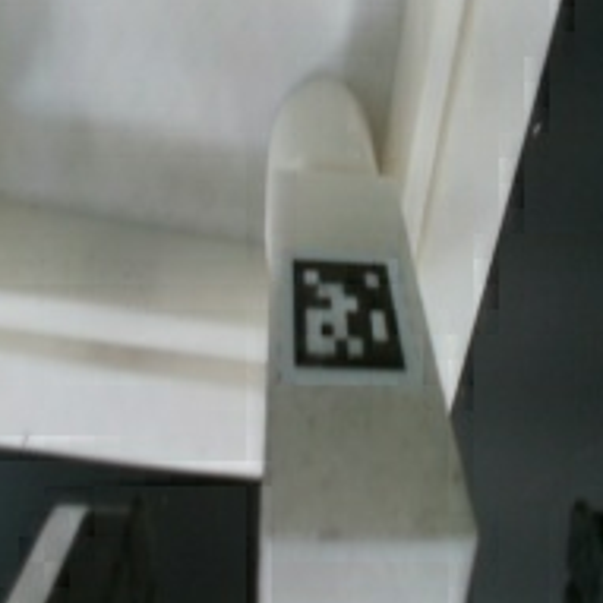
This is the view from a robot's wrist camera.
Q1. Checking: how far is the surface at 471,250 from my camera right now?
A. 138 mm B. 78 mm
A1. A.

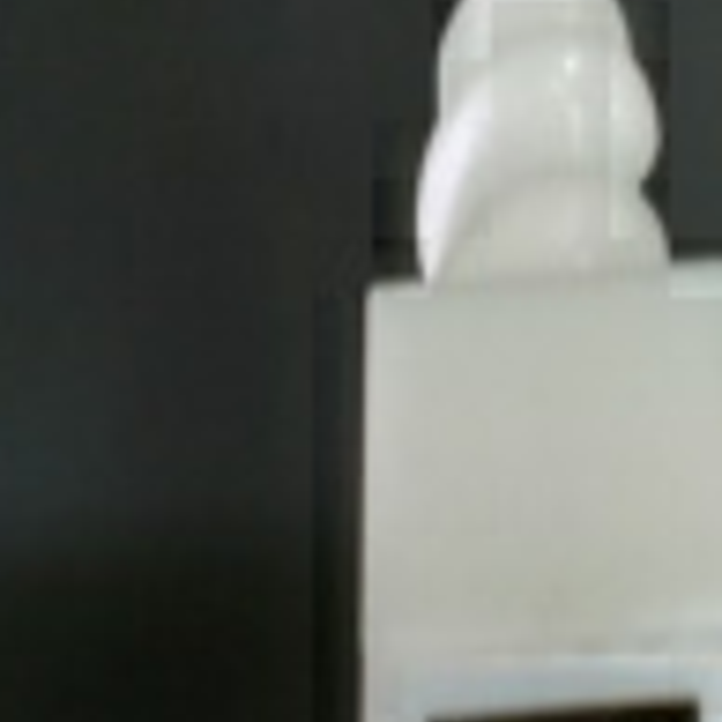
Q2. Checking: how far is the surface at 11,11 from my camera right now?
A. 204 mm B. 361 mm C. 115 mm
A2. A.

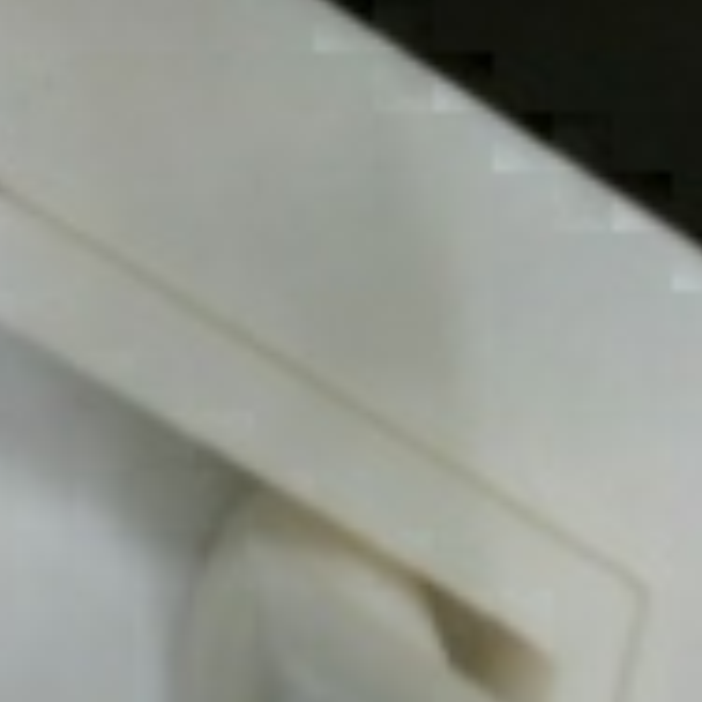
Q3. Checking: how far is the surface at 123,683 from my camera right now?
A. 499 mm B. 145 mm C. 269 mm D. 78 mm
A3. B.

